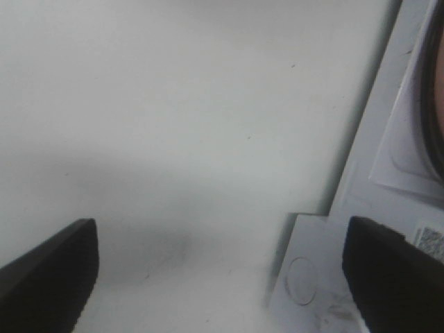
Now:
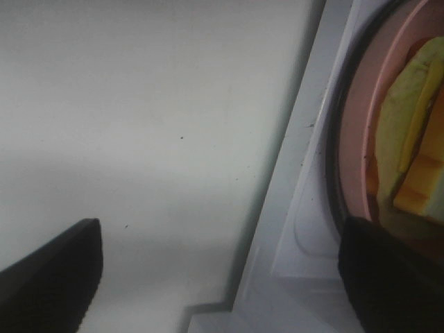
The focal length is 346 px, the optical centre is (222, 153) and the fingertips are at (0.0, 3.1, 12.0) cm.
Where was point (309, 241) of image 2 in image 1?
[401, 158]
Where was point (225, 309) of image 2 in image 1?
[322, 215]
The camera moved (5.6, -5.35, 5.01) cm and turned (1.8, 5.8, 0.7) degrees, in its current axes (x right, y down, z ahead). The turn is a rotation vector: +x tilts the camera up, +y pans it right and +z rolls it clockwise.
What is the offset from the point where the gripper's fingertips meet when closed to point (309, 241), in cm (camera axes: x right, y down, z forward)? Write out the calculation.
Same point in image 1: (401, 158)
Lens distortion: small
Corrected for the turn = (401, 158) rotated by (-1.8, -5.8, -0.7) degrees = (359, 167)
Shift in y = 167 - 241 = -74 px
Pixels from centre = 167 - 153 = 14 px
Depth = (focal length · move down - pixels from centre · move ahead) / shift = (346 · (-5.35) - 14 · 5.01) / (-74) = (-1851.1 - 70.14) / (-74) = -1921.24 / (-74) = 26.0 cm
Right of the camera = (x - centre x) · depth / focal length = (309 - 222) · 26.0 / 346 = 6.5 cm
Down from the camera = (y - centre y) · depth / focal length = (241 - 153) · 26.0 / 346 = 6.6 cm
Offset = (right, down, depth) - fingertips = (6.5, 6.6, 26.0) - (0.0, 3.1, 12.0) = (6.5, 3.5, 14.0) cm
Between the fingers? no
